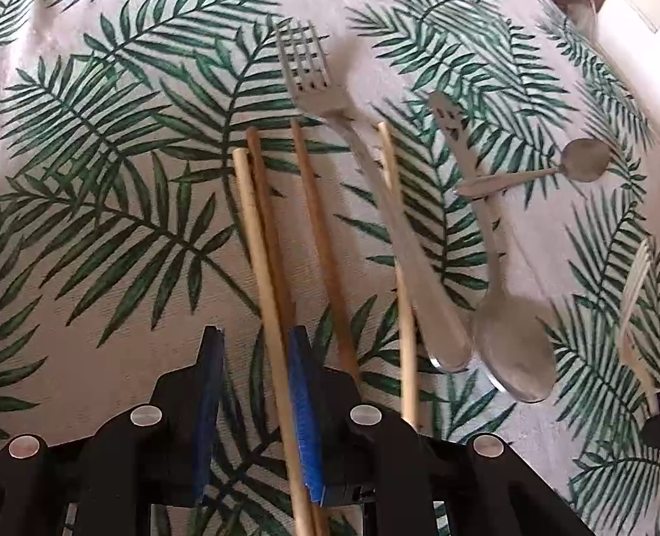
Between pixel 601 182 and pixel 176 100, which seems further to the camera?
pixel 601 182

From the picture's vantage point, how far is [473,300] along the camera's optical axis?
167 mm

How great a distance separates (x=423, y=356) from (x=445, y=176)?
0.087m

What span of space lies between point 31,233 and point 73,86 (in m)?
0.081

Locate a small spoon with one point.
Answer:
[584,159]

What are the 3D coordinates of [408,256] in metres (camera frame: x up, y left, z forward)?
(0.004, -0.032, 0.161)

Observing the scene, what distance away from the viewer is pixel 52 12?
0.169 m

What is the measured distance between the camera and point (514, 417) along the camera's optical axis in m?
0.154

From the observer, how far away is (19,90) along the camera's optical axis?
14.6cm

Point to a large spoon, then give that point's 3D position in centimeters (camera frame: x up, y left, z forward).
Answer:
(512,355), at (-3.6, -7.6, 15.3)

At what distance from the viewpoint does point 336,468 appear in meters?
0.073

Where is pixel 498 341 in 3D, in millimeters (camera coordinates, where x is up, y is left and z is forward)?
(-31, -71, 157)

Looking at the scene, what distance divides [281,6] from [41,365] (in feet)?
0.753

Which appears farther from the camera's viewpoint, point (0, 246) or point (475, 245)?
point (475, 245)

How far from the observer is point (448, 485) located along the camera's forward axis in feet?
0.234

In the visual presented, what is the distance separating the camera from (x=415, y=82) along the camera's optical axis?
0.207 meters

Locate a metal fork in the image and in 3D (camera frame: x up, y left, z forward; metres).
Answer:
(309, 74), at (0.098, 0.008, 0.188)

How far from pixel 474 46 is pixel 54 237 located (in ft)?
0.906

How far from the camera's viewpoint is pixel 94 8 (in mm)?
176

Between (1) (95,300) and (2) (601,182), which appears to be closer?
(1) (95,300)
